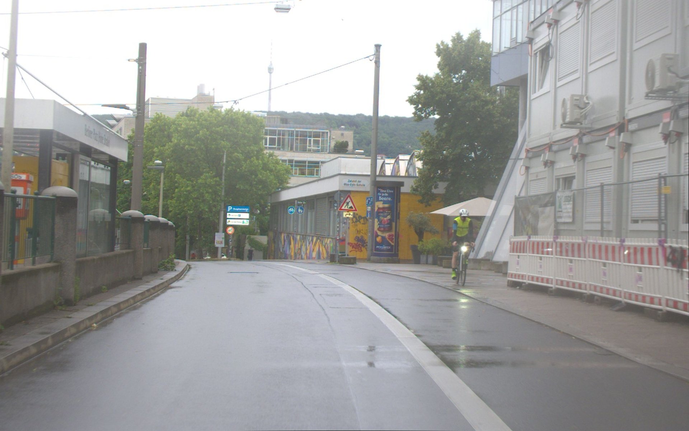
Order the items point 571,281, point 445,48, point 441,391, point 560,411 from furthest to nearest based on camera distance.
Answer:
1. point 445,48
2. point 571,281
3. point 441,391
4. point 560,411

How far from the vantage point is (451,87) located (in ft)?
201

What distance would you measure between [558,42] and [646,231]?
30.2 ft

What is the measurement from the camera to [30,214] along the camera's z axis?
571 inches

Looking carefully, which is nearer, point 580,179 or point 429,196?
point 580,179

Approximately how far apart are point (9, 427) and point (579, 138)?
1708 cm

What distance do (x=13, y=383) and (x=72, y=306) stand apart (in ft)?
20.5

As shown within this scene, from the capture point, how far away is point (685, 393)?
996cm

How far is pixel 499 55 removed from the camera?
61.9 m

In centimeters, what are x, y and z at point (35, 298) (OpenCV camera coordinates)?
(-359, 101, 1441)

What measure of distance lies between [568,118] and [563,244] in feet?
8.93

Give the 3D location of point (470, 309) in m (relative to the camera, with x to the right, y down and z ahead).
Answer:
(2.01, 1.53, 19.28)

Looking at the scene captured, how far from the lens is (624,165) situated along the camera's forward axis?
20.3m

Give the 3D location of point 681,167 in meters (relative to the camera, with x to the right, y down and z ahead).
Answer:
(4.84, -0.62, 17.54)

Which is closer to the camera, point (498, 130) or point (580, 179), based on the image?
point (580, 179)

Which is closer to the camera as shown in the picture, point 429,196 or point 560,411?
point 560,411

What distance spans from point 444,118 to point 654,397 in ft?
174

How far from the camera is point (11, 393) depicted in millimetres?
9734

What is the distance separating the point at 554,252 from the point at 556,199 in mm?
1158

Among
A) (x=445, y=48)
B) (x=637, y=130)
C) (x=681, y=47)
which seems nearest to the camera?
(x=681, y=47)

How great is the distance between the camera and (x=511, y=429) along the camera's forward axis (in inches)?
331

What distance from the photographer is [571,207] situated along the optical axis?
23.9m

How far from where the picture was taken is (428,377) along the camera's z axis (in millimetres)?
10970
